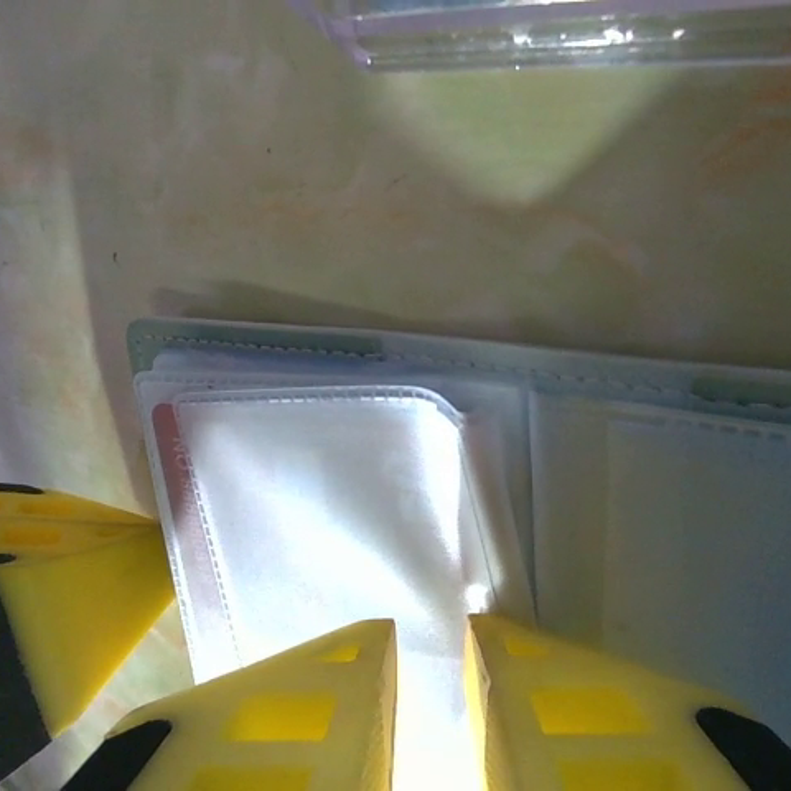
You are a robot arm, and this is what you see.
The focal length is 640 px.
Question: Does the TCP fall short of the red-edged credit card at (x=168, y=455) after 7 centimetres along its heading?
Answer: no

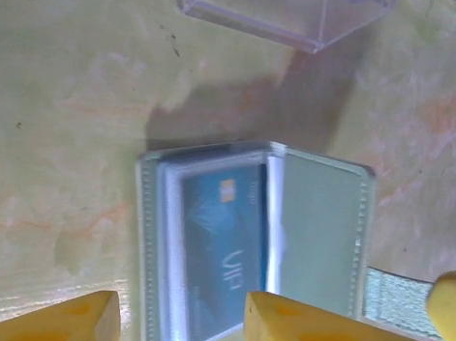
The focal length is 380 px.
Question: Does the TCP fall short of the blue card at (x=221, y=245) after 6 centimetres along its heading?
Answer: yes

